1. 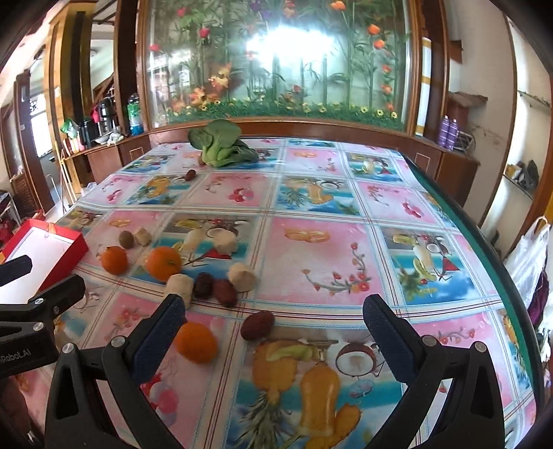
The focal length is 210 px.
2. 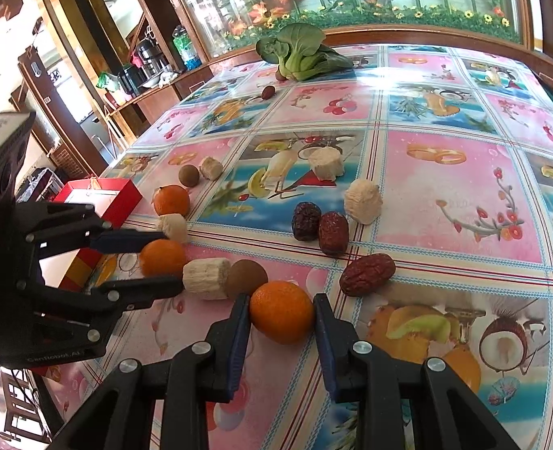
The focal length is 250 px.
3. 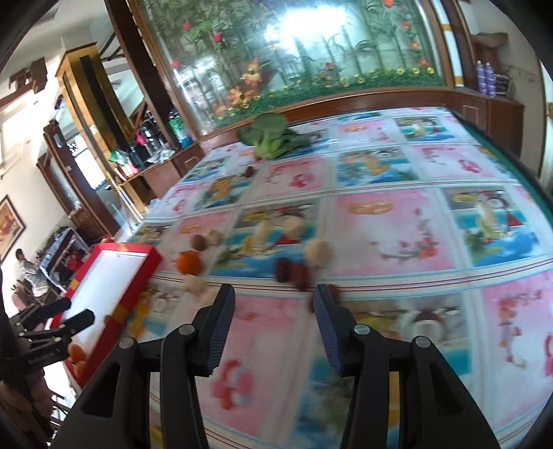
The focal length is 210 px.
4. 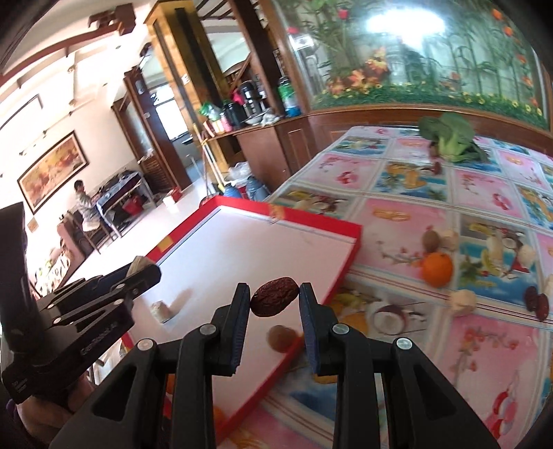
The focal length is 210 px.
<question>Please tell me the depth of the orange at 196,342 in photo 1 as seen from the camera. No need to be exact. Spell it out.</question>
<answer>One hundred twenty-three millimetres.</answer>
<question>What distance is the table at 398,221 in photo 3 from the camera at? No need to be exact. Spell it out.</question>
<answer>Two hundred four millimetres.</answer>
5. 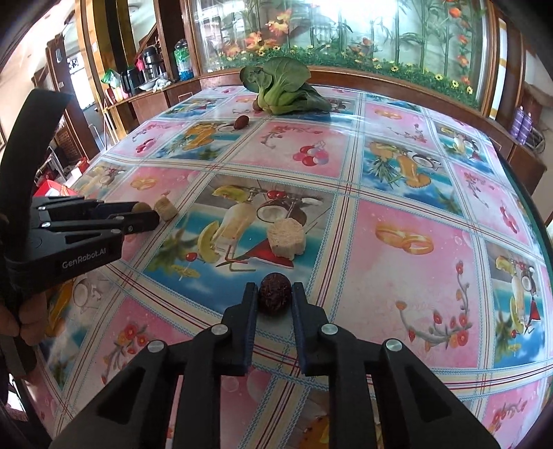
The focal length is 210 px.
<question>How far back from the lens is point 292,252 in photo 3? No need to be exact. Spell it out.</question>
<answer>Two hundred twenty-nine millimetres.</answer>
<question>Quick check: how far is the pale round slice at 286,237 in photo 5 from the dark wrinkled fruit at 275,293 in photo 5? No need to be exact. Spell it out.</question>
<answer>Thirty-seven millimetres.</answer>
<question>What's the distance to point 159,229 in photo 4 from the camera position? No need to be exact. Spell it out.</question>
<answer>Two thousand four hundred fifty-one millimetres.</answer>
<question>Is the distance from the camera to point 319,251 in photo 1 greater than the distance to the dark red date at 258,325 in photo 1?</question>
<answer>Yes.</answer>
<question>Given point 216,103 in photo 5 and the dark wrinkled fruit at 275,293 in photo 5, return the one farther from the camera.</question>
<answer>Point 216,103 in photo 5.</answer>
